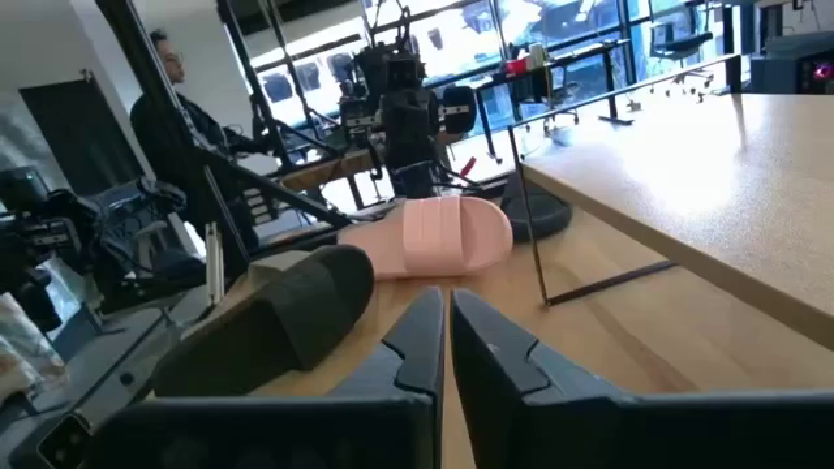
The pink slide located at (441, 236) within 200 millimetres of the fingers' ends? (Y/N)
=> N.
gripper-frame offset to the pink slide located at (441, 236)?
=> Right by 19 millimetres, down by 122 millimetres and forward by 371 millimetres.
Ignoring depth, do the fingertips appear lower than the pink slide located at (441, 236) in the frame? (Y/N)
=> Y.
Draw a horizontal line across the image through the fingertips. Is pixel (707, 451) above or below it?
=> Below.
